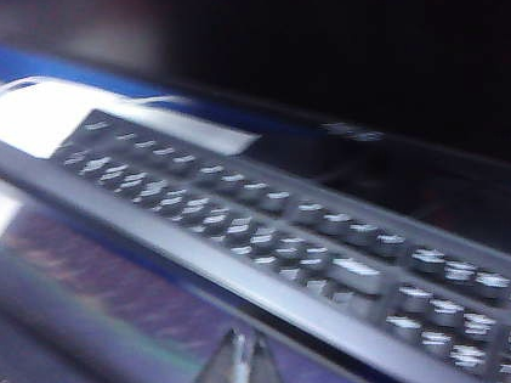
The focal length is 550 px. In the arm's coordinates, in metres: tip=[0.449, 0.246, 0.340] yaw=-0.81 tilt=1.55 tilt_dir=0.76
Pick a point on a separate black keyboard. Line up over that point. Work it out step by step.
Separate black keyboard: at (301, 243)
Spot straight below the gripper: below the picture
Error right in the picture ≈ 0.003 m
Error up in the picture ≈ 0.208 m
Picture right, in the arm's axes = (cos(yaw), sin(yaw)) = (cos(-0.81), sin(-0.81)) = (0.689, -0.724)
Picture up, in the arm's axes = (-sin(yaw), cos(yaw)) = (0.724, 0.689)
Move = error right × picture right + error up × picture up = 0.003 × (0.689, -0.724) + 0.208 × (0.724, 0.689) = (0.153, 0.141) m
Target = tip + move = (0.449, 0.246) + (0.153, 0.141) = (0.602, 0.387) m
Length of the move = √(0.153² + 0.141²) = 0.208 m
Lined up to begin with (within 0.02 m)? 0.208 ≥ 0.02, so no
